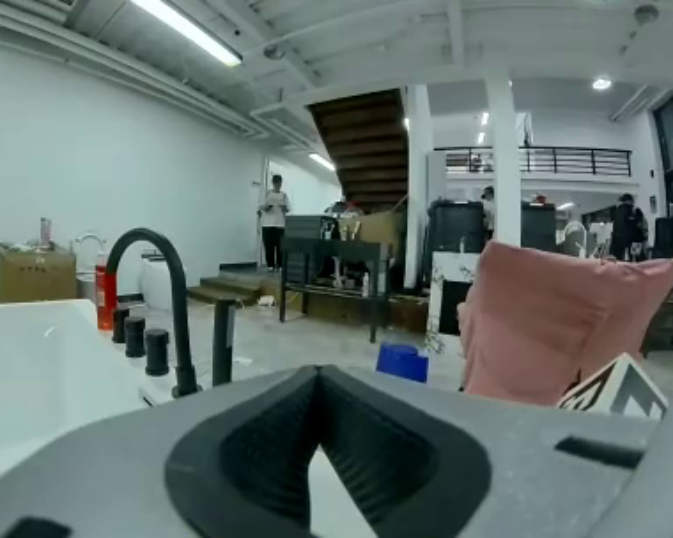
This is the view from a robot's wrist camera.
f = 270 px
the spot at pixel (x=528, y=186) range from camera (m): 6.7
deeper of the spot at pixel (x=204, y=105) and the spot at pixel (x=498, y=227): spot at pixel (x=204, y=105)
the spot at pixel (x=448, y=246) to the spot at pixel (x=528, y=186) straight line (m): 6.3
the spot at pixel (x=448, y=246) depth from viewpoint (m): 2.7
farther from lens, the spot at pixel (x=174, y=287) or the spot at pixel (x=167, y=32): spot at pixel (x=167, y=32)
